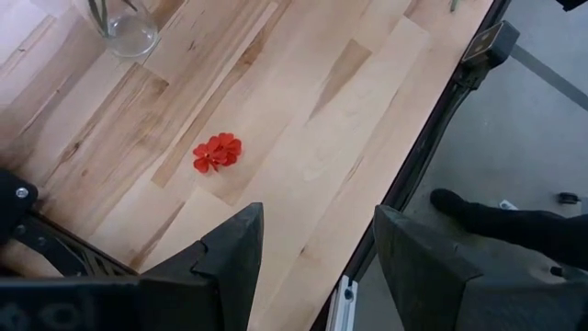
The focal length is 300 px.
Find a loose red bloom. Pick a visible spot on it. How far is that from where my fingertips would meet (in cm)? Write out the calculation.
Where the fingertips would meet: pixel (323, 220), depth ≈ 11.0 cm
Loose red bloom: pixel (218, 153), depth ≈ 31.4 cm
Forward = object depth − fingertip depth = 31.4 − 11.0 = 20.4 cm
Right of the fingertips ≈ -9.2 cm
Down from the fingertips ≈ -3.5 cm
Distance = √(forward² + right² + down²) = √(20.4² + (-9.2)² + (-3.5)²) = 22.7 cm
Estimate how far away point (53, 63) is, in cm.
30.7
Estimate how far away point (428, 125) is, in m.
0.37
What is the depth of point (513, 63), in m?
1.39
